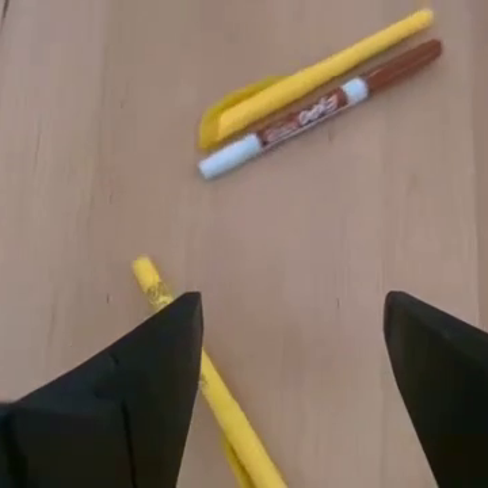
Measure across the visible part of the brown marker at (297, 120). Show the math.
Real span ≈ 13.7 cm
Opposite edges: (201, 171), (441, 45)
Apparent span = √((441 − 201)² + (171 − 45)²) = 271 px
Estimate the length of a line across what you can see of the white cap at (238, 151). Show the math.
Real span ≈ 3.0 cm
Opposite edges: (203, 173), (258, 140)
Apparent span = √((258 − 203)² + (173 − 140)²) = 64 px
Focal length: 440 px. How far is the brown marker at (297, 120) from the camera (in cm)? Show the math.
Distance from the camera = focal length × real span ÷ apparent span = 440 × 13.7 ÷ 271 = 22.2 cm
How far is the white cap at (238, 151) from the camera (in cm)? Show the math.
Distance from the camera = focal length × real span ÷ apparent span = 440 × 3.0 ÷ 64 = 20.6 cm
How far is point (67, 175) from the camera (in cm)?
20.4
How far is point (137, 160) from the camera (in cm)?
20.7
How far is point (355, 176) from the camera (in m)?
0.214
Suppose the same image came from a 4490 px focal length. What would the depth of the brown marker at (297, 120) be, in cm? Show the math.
Distance from the camera = focal length × real span ÷ apparent span = 4490 × 13.7 ÷ 271 = 227.0 cm
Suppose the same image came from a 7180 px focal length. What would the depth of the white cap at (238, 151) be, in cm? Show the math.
Distance from the camera = focal length × real span ÷ apparent span = 7180 × 3.0 ÷ 64 = 336.6 cm
